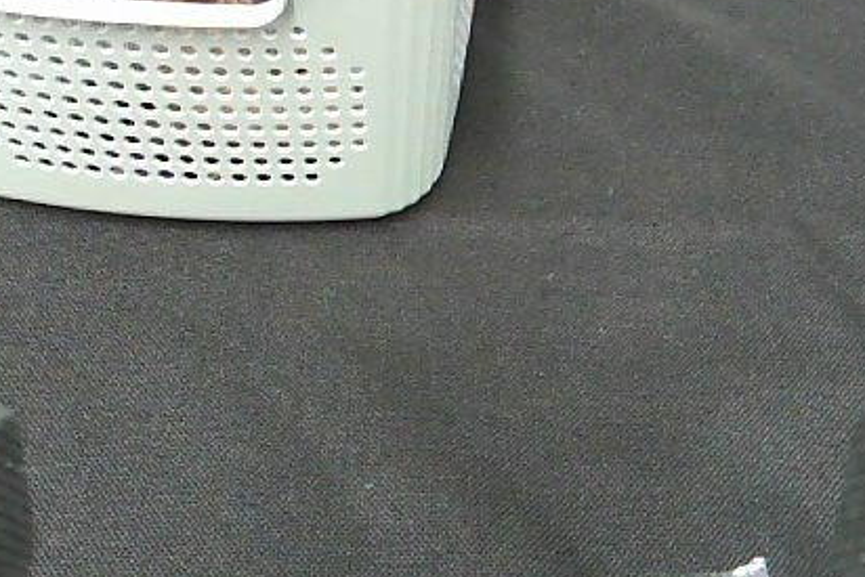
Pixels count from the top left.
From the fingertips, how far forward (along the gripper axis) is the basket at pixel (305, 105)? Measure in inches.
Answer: ~11.5 in
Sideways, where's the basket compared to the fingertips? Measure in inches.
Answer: left: 1.9 in
